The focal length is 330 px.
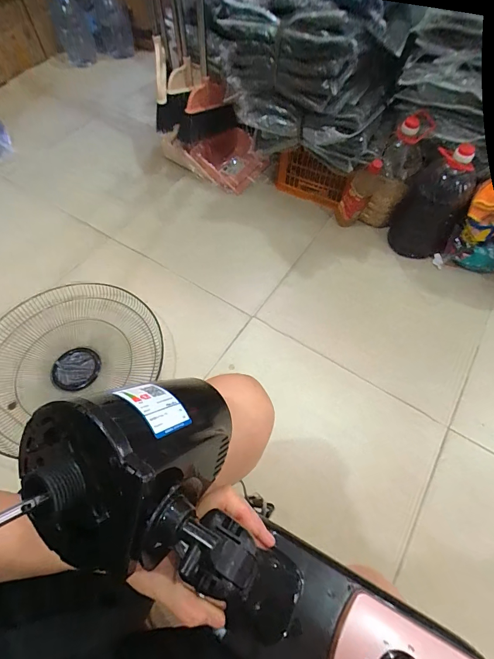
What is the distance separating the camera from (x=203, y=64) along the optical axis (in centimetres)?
135.6

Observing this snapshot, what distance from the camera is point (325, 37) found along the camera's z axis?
87.6cm

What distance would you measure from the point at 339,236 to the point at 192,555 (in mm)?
1136

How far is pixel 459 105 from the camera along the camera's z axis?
951mm

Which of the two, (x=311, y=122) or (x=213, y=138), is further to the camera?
(x=213, y=138)

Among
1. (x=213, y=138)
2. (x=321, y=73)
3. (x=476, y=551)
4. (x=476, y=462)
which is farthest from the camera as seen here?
(x=213, y=138)

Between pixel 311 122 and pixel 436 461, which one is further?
pixel 311 122

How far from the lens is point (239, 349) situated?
0.954m

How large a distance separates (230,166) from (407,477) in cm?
125.5

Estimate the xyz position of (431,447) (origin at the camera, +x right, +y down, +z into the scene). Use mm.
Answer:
(459, 294, 832)

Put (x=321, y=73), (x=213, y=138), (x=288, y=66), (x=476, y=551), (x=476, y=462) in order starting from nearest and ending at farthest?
(x=476, y=551) → (x=476, y=462) → (x=321, y=73) → (x=288, y=66) → (x=213, y=138)

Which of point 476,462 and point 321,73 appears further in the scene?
point 321,73

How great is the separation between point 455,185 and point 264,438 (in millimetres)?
957

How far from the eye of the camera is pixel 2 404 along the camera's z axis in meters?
0.862

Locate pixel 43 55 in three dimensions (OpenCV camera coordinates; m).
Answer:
(-1.074, -1.444, 1.758)

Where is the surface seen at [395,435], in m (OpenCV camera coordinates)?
(0.374, 0.267, 0.838)

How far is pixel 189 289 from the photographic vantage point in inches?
44.46

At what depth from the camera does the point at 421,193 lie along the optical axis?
1.039 meters

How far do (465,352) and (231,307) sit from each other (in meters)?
0.691

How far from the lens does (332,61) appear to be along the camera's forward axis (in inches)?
35.74

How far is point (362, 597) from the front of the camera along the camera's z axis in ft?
0.973

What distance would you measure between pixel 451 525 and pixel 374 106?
3.731 ft

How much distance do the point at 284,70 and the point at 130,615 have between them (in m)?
1.310
